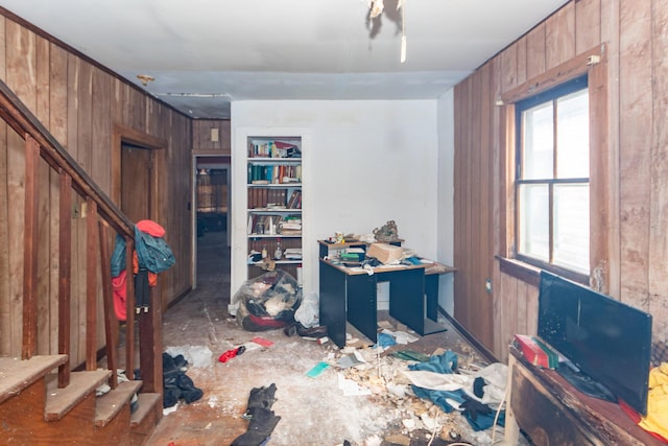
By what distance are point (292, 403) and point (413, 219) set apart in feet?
8.61

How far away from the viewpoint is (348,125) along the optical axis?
4406 mm

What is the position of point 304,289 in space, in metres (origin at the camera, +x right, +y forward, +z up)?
(-0.35, 4.43, -0.78)

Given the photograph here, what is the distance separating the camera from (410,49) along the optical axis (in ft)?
9.16

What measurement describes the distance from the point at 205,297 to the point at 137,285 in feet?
10.1

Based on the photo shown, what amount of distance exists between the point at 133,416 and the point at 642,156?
2789 millimetres

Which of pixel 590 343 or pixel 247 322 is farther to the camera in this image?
pixel 247 322

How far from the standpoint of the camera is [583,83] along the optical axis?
6.89 feet

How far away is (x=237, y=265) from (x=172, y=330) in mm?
963

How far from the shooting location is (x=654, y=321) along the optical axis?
1.61 m

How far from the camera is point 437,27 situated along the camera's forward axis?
2430mm

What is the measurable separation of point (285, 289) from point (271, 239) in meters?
0.86

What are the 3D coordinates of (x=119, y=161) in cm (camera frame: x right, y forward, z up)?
(-192, 342, 55)

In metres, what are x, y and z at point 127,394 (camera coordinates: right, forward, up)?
(-1.06, 1.96, -0.88)

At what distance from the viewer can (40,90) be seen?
252cm

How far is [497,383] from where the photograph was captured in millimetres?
2531

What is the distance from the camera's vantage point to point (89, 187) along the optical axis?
1.77 m

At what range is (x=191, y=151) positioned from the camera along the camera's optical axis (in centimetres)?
515

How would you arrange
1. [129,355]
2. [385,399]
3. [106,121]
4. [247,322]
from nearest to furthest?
1. [129,355]
2. [385,399]
3. [106,121]
4. [247,322]

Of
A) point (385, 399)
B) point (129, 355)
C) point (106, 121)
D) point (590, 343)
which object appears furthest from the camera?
point (106, 121)

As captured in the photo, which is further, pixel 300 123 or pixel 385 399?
pixel 300 123

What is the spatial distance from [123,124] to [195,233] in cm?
213

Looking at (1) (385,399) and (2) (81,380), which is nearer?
(2) (81,380)
